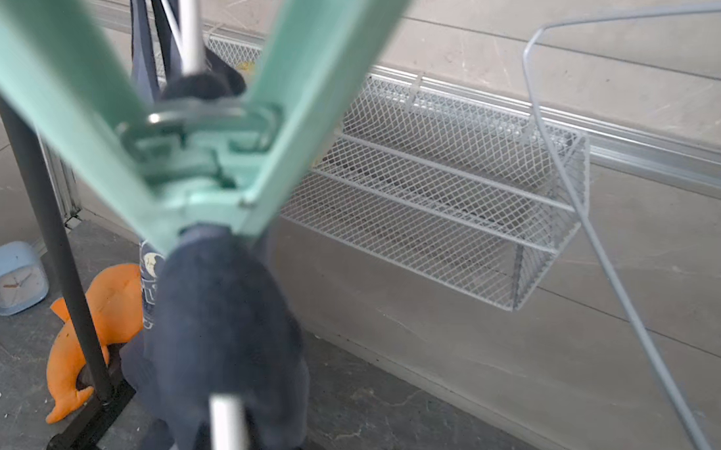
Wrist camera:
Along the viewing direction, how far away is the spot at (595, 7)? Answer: about 16.5 inches
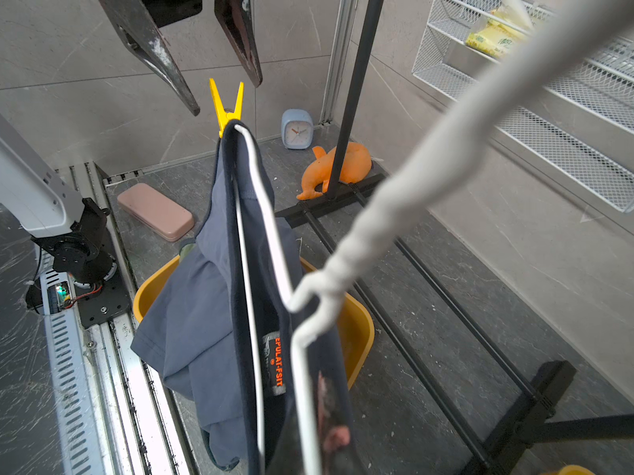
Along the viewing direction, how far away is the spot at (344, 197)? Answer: about 27.1 inches
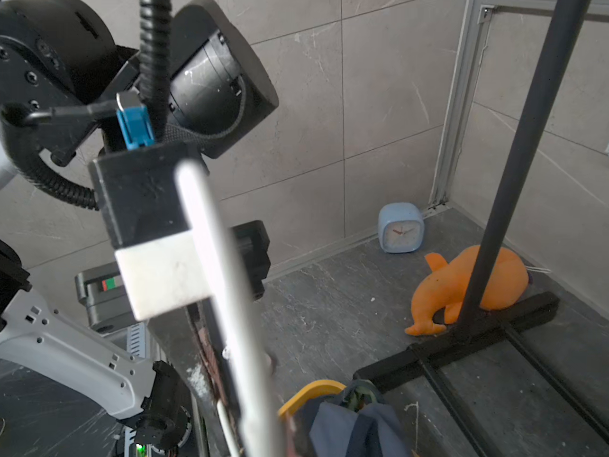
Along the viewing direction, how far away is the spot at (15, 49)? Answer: about 5.9 inches
